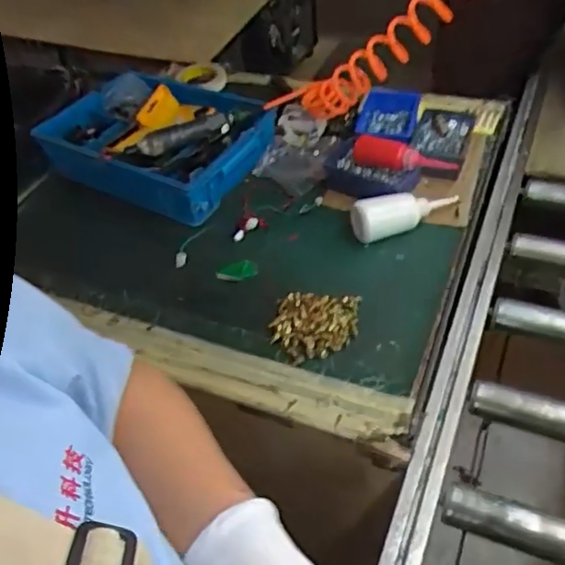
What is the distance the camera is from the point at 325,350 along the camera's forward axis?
76.7 centimetres

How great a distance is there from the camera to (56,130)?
1.17m

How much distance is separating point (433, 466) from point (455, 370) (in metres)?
0.14

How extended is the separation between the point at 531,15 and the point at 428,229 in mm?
625

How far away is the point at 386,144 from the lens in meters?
0.97

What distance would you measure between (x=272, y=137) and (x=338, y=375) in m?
0.56

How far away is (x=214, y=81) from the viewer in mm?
1339

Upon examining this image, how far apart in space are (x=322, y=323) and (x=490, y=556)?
0.66 meters

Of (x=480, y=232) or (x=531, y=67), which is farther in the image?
(x=531, y=67)

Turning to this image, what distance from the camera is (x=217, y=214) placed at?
40.26 inches

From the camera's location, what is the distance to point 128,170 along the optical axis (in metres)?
1.00

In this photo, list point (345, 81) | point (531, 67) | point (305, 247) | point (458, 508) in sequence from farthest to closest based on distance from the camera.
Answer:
point (531, 67) > point (345, 81) > point (305, 247) > point (458, 508)

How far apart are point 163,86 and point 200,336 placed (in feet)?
1.93

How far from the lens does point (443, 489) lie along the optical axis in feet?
2.22

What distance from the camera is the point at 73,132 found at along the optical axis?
116.4 cm

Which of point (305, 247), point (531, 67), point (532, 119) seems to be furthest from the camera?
point (531, 67)

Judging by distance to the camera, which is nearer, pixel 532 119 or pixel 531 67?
pixel 532 119

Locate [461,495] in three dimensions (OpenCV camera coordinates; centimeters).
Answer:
(20.0, 23.8, 66.4)

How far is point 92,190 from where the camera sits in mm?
1072

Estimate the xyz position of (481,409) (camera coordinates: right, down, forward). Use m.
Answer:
(0.253, 0.162, 0.754)

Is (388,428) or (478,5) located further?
(478,5)

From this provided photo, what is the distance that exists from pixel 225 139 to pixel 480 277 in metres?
0.50

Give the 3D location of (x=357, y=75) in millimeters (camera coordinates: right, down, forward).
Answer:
(130, -359, 1030)
